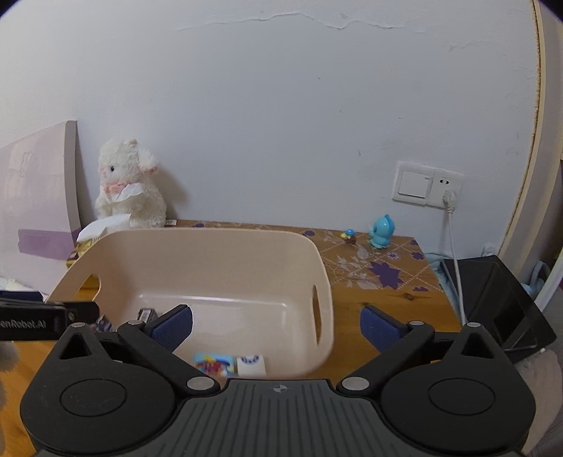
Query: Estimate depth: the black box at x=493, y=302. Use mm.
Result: 442 mm.
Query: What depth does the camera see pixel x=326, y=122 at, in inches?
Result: 18.8 in.
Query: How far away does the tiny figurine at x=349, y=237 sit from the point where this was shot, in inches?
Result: 21.5 in.
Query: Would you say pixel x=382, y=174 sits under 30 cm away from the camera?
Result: No.
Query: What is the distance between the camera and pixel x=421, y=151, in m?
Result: 0.484 m.
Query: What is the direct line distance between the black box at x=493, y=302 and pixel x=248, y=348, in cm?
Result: 53.5 cm.
